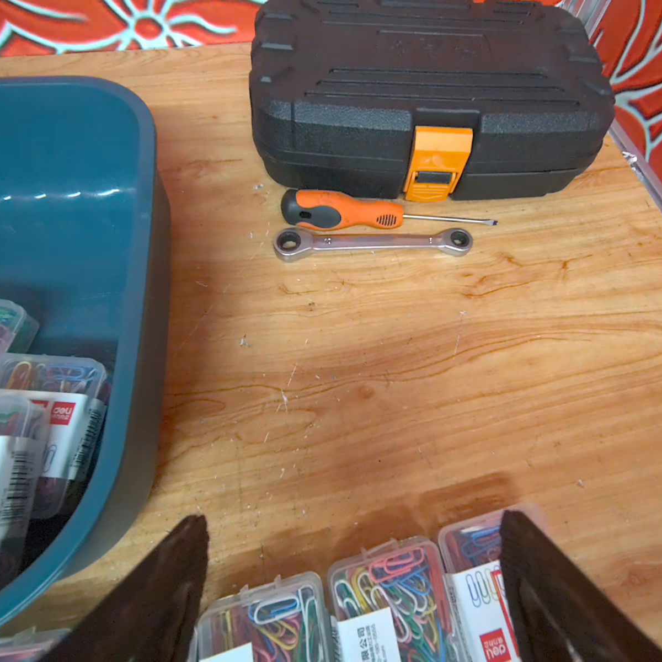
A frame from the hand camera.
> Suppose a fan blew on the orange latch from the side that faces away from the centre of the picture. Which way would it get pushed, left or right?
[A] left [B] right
A
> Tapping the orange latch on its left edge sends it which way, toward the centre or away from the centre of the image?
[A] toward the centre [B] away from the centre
B
